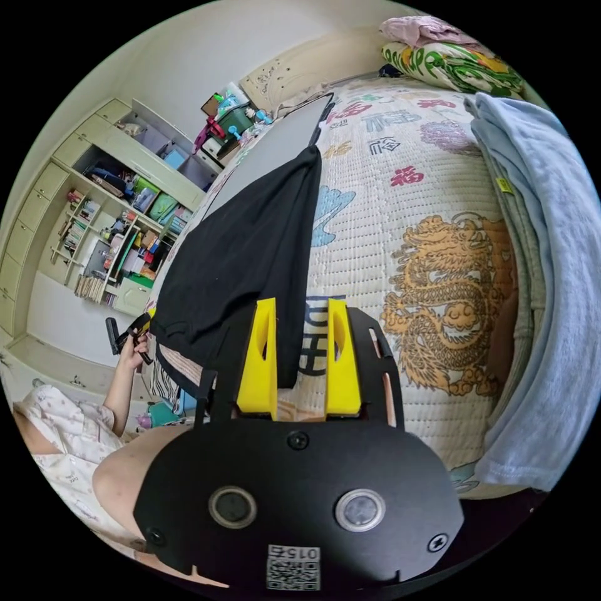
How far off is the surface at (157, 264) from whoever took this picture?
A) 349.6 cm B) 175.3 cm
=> A
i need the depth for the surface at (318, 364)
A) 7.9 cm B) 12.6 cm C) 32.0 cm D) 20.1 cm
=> C
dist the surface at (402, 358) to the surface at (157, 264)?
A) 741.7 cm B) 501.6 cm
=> B
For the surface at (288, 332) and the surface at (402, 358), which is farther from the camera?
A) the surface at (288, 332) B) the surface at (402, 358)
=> A
